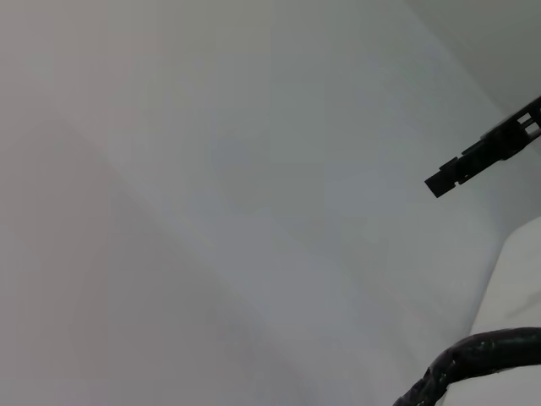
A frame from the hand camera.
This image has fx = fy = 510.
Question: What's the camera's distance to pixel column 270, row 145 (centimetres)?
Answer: Approx. 49.1 centimetres.

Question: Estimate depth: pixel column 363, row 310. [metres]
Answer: Approx. 0.477 metres.

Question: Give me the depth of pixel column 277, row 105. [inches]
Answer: Approx. 20.2 inches.

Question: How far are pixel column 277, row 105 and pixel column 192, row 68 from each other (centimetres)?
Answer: Approx. 9.1 centimetres.

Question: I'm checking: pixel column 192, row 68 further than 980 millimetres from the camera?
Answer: No.

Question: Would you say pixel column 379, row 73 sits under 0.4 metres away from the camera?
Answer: No.

